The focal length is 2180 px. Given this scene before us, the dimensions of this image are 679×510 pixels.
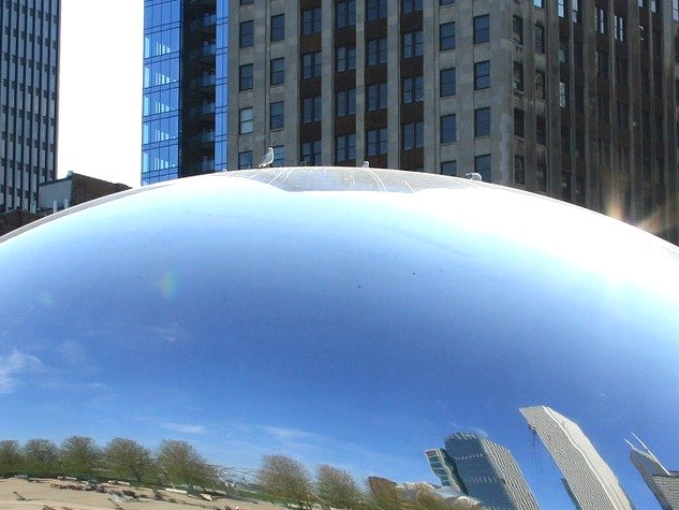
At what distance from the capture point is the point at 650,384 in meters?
17.7

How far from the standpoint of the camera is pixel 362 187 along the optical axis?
19.6 m

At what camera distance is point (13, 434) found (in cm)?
1797

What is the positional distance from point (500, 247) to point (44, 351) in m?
3.96

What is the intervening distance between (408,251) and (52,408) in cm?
325

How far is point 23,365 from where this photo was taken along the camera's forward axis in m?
18.2

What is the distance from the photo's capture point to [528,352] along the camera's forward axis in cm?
1758

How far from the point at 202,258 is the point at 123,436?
182 centimetres

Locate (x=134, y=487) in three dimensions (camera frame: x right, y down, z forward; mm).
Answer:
(-1647, 1870, 17446)

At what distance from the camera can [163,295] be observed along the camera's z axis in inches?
716

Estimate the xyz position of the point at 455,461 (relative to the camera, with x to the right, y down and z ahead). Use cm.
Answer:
(91, 161, 1700)

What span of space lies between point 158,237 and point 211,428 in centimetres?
231

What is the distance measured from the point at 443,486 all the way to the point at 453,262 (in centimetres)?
225

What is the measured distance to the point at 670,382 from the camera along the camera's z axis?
17.8 metres

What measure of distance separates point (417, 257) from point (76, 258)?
9.93 ft

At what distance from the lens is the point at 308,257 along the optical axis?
18300 mm

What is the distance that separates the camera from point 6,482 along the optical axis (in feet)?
58.9

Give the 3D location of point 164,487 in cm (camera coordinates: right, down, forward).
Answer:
(-140, 186, 1734)
